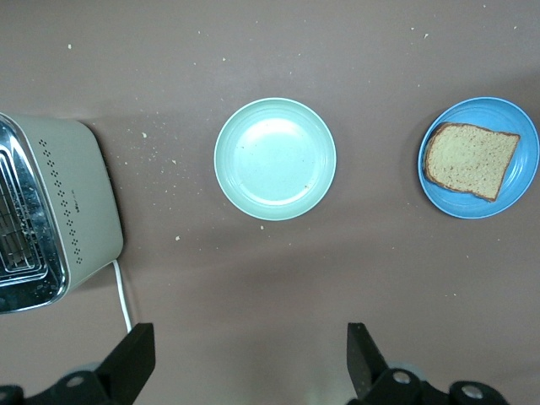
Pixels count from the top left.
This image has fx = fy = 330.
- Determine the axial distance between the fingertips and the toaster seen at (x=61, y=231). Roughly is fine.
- Around 24 cm forward.
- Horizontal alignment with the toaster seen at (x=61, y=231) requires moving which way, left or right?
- Looks like left.
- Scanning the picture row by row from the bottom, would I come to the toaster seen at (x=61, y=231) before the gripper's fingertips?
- No.
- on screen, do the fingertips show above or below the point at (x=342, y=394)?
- The fingertips appear above the point at (x=342, y=394) in the photo.
